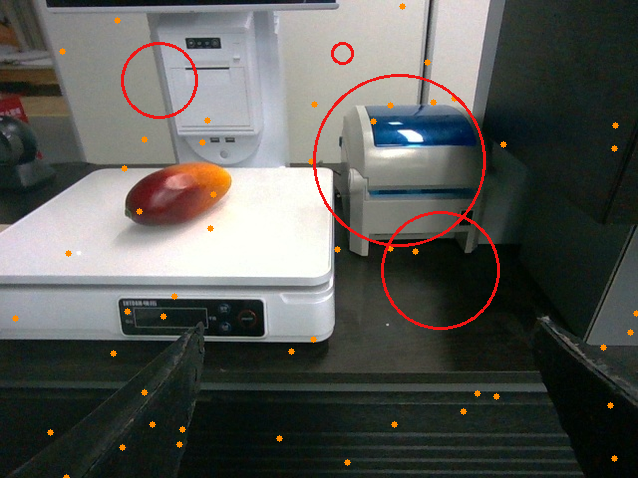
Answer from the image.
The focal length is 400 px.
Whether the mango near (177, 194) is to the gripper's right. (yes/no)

No.

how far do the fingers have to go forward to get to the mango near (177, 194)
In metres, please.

0.297

